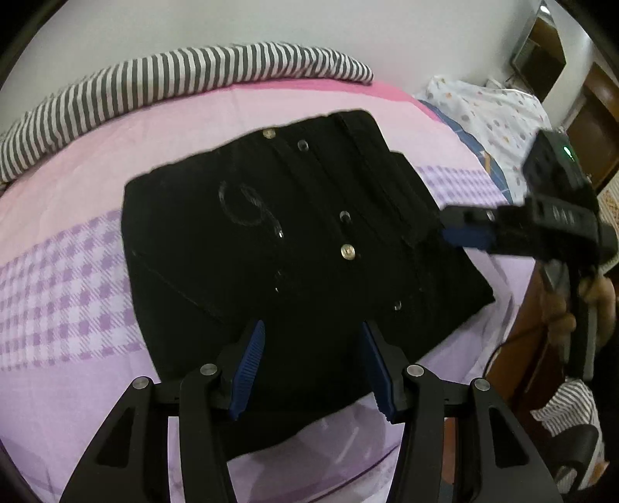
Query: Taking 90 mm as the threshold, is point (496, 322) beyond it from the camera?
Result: yes
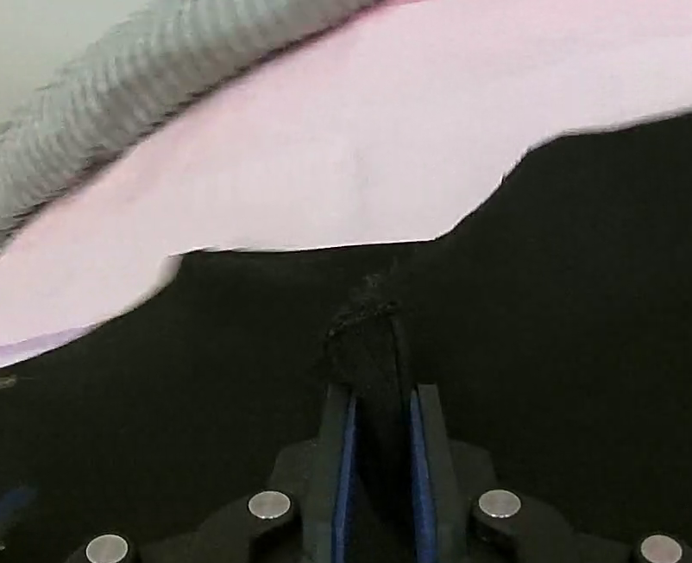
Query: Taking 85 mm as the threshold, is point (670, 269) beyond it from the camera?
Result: yes
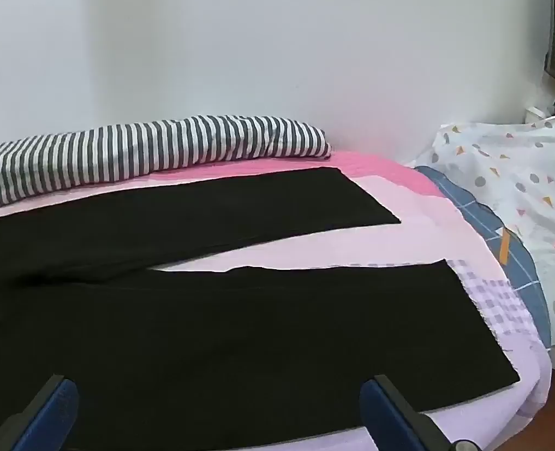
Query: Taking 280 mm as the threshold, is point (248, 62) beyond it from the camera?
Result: yes
